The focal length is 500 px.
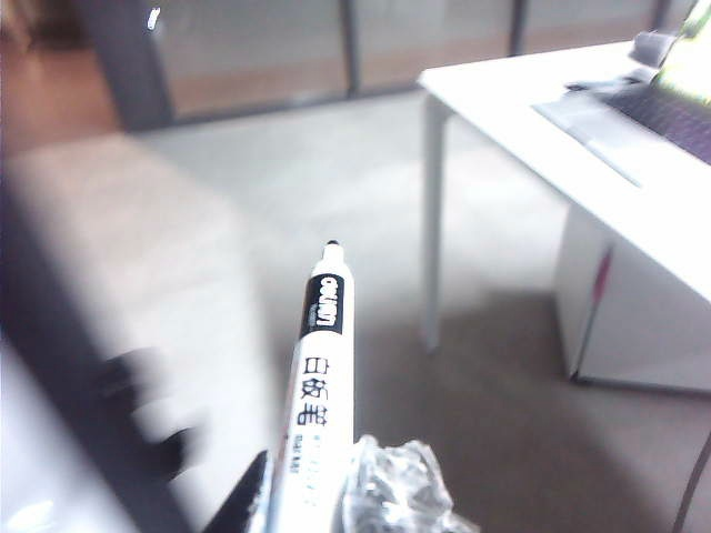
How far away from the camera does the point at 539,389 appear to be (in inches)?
54.28

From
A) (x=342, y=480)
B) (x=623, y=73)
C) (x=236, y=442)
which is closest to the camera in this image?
(x=342, y=480)

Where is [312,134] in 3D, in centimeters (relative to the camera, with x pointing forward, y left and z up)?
(284.1, 27.6, 73.1)

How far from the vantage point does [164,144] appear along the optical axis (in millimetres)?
2829

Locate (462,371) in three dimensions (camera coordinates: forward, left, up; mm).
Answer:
(1439, -287, -303)

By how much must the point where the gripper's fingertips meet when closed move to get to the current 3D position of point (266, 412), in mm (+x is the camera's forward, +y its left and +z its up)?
(1250, 246, -355)

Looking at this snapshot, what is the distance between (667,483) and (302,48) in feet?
8.02

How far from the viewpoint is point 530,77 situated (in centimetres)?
102.5

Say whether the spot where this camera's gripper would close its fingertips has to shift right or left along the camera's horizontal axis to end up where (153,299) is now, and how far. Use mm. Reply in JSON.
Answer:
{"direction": "left", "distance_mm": 701}

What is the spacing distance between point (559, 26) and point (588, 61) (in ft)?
6.88

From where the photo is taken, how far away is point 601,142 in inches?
30.22

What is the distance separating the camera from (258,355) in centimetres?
150.0

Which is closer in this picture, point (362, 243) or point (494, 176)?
point (362, 243)

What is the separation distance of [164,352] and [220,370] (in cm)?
20.1

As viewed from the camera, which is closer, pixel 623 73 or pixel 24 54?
pixel 623 73

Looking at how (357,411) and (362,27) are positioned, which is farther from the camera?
(362,27)

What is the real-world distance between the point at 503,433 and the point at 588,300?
39.1 cm

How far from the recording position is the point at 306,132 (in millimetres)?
2862

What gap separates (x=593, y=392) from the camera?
136.7 cm

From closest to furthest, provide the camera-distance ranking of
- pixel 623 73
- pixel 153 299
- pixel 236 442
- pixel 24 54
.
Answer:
pixel 623 73, pixel 236 442, pixel 153 299, pixel 24 54

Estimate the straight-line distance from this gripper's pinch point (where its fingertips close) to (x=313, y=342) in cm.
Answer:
2.8

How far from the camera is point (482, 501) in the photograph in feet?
3.72

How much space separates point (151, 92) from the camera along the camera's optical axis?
2.67 metres

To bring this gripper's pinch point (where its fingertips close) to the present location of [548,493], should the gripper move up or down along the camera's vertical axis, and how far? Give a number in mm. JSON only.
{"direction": "down", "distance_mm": 478}

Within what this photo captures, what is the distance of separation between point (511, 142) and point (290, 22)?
2.16 m

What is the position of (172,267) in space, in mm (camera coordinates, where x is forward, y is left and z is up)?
(1877, 701, -8)

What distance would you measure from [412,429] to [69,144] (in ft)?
8.62
